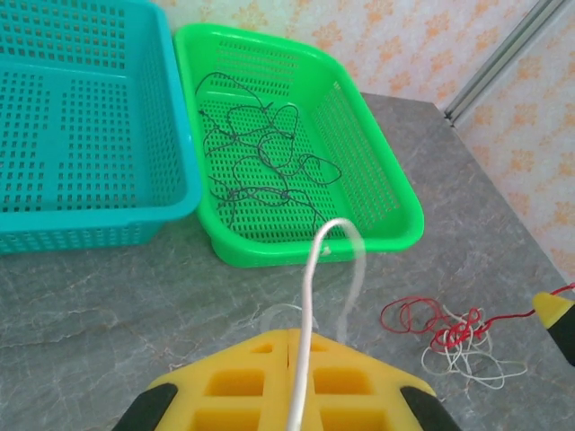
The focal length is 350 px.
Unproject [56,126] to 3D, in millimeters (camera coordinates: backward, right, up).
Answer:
(-417, -271, 108)

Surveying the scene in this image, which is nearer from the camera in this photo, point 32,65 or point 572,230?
point 32,65

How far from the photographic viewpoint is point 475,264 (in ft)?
1.789

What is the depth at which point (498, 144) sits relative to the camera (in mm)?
789

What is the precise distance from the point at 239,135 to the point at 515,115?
0.620 metres

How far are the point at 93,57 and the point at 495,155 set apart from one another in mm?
809

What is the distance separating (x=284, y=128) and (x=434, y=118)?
1.345 ft

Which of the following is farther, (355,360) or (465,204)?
(465,204)

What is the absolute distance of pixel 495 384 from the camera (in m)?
0.429

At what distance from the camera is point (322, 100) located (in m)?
0.575

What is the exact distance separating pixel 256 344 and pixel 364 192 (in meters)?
0.419

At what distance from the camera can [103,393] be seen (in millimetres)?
288

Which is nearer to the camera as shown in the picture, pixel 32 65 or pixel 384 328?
pixel 384 328

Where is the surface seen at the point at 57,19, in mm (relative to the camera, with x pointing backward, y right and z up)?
(-434, -280, 244)

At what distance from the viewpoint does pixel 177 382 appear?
6.5 cm

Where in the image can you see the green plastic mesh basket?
(243,251)

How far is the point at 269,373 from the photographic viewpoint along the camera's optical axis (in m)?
0.069

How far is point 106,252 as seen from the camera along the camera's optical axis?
35.6cm
